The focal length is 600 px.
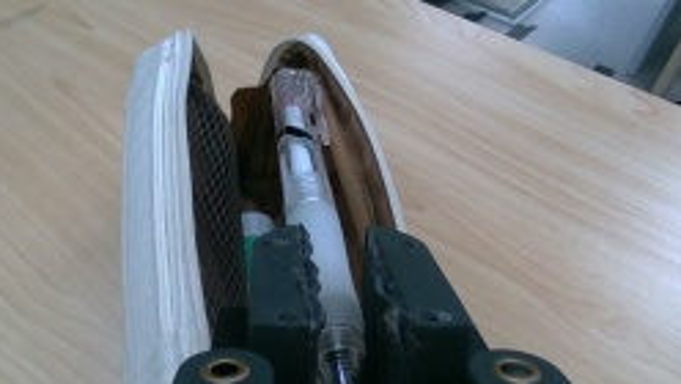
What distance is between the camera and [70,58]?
0.393 metres

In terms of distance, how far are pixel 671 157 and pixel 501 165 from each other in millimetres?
101

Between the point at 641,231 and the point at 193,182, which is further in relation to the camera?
the point at 641,231

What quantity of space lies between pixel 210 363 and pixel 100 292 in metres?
0.218

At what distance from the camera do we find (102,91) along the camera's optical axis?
37.0 cm

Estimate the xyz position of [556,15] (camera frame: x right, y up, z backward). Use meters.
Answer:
(0.604, 0.498, -1.799)

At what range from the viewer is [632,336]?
10.69 inches

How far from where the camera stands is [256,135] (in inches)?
10.85

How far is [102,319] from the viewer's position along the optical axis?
254 millimetres

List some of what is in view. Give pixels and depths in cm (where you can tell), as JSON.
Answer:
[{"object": "case", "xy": [160, 229], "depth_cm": 15.0}, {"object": "clear pen", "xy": [308, 182]}]

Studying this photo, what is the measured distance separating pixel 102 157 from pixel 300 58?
150 millimetres

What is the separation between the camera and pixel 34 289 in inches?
10.30

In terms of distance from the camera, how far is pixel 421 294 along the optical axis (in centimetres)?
8.3

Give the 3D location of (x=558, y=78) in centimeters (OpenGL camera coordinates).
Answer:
(14.1, 7.4, -41.2)

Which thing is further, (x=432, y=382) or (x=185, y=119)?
(x=185, y=119)

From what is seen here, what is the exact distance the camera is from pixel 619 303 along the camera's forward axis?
0.284 meters

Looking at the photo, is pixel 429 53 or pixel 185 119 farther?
pixel 429 53

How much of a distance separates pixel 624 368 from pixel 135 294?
21.2 centimetres
